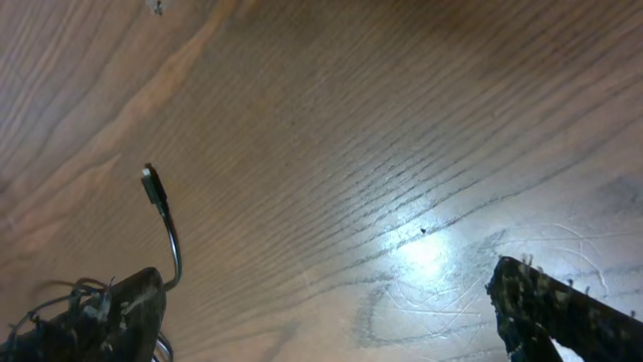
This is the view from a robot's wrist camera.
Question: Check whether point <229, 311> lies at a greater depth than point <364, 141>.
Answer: yes

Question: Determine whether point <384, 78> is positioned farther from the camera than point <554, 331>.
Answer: yes

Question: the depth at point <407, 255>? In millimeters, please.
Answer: Roughly 200mm from the viewpoint.

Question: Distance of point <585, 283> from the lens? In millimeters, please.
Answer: 173mm.

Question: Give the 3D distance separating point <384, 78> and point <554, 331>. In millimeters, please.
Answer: I'd say 134mm.

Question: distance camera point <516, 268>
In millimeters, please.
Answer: That's 84mm.

